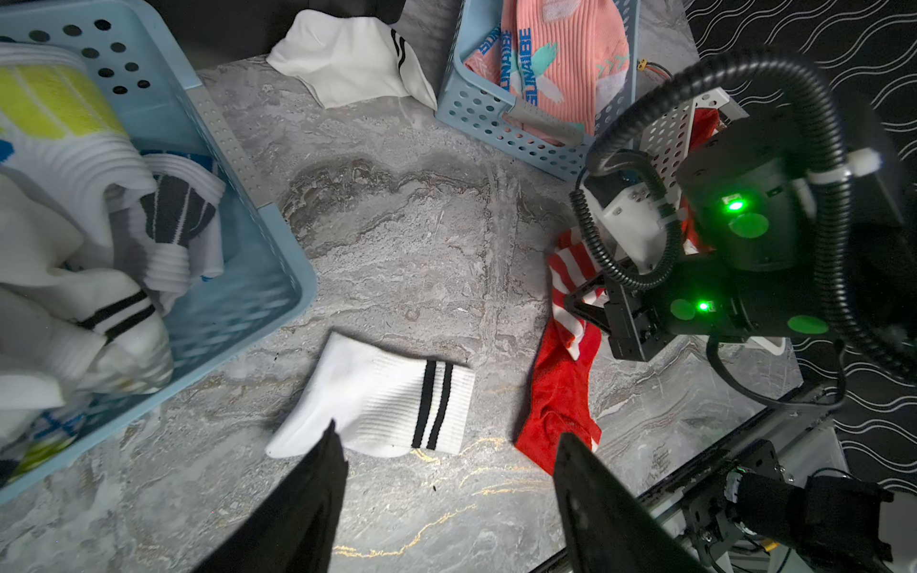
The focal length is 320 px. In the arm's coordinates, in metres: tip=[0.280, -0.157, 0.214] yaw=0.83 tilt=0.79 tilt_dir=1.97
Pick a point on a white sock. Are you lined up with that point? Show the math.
White sock: at (380, 392)
Spot straight below the gripper: (363, 389)
Offset right in the image ≈ 0.015 m
Offset up in the image ≈ -0.003 m
Image right, in the arm's axes = (cos(yaw), sin(yaw)) = (cos(0.83), sin(0.83)) = (0.675, 0.738)
Image up, in the arm's axes = (-sin(yaw), cos(yaw)) = (-0.738, 0.675)
Move = offset right × image right + offset up × image up = 0.015 × (0.675, 0.738) + (-0.003) × (-0.738, 0.675) = (0.012, 0.009) m
New position = tip + move = (0.280, -0.157) + (0.012, 0.009) = (0.292, -0.148) m
Length of the move = √(0.012² + 0.009²) = 0.015 m
Lined up (within 0.02 m)? 0.015 < 0.02, so yes
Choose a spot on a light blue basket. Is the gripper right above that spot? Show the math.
Light blue basket: at (233, 309)
Spot straight below the gripper: (363, 389)
Offset right in the image ≈ -0.101 m
Offset up in the image ≈ 0.060 m
Image right, in the arm's axes = (cos(yaw), sin(yaw)) = (cos(0.83), sin(0.83)) = (0.675, 0.738)
Image up, in the arm's axes = (-sin(yaw), cos(yaw)) = (-0.738, 0.675)
Move = offset right × image right + offset up × image up = -0.101 × (0.675, 0.738) + 0.060 × (-0.738, 0.675) = (-0.112, -0.034) m
New position = tip + move = (0.280, -0.157) + (-0.112, -0.034) = (0.168, -0.191) m
Length of the move = √((-0.112)² + (-0.034)²) = 0.117 m
Lined up (within 0.02 m)? 0.117 ≥ 0.02, so no
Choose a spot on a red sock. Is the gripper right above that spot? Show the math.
Red sock: at (571, 339)
Spot straight below the gripper: (363, 389)
Offset right in the image ≈ 0.212 m
Offset up in the image ≈ 0.041 m
Image right, in the arm's axes = (cos(yaw), sin(yaw)) = (cos(0.83), sin(0.83)) = (0.675, 0.738)
Image up, in the arm's axes = (-sin(yaw), cos(yaw)) = (-0.738, 0.675)
Move = offset right × image right + offset up × image up = 0.212 × (0.675, 0.738) + 0.041 × (-0.738, 0.675) = (0.113, 0.184) m
New position = tip + move = (0.280, -0.157) + (0.113, 0.184) = (0.393, 0.027) m
Length of the move = √(0.113² + 0.184²) = 0.216 m
Lined up (within 0.02 m)? 0.216 ≥ 0.02, so no
